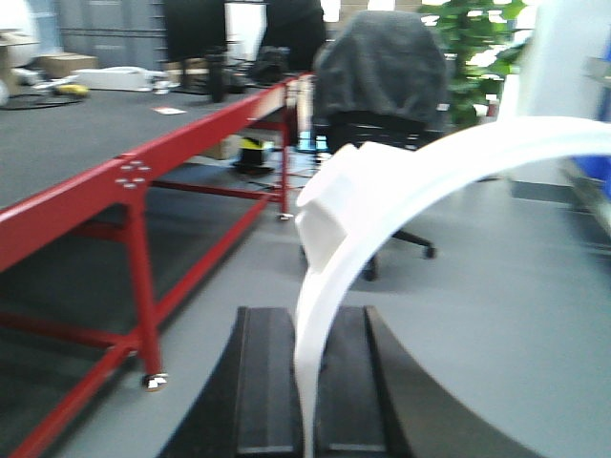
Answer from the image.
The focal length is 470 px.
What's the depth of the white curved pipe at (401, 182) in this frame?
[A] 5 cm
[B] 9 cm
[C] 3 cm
[B]

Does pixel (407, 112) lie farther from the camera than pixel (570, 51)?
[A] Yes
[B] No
[B]

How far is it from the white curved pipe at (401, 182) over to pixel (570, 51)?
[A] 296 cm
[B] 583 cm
[A]

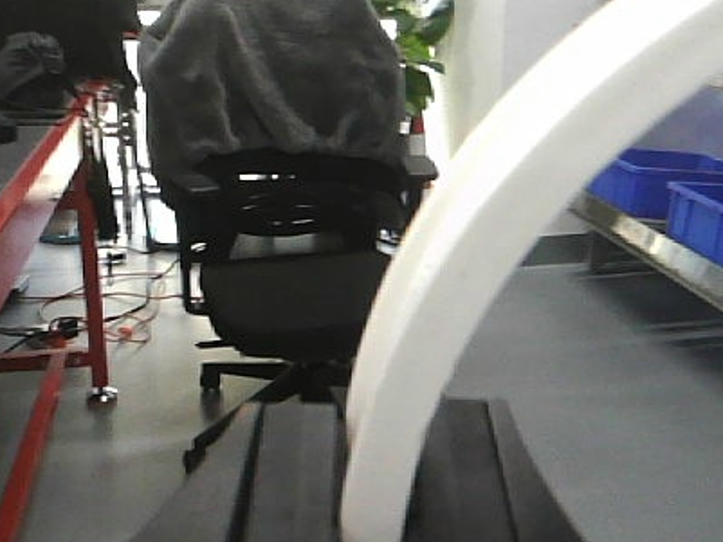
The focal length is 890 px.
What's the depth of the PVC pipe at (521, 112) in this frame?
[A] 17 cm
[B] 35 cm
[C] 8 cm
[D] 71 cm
[C]

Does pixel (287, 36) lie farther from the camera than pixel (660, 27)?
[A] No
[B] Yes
[B]

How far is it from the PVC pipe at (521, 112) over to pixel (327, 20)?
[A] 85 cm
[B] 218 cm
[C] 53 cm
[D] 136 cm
[B]

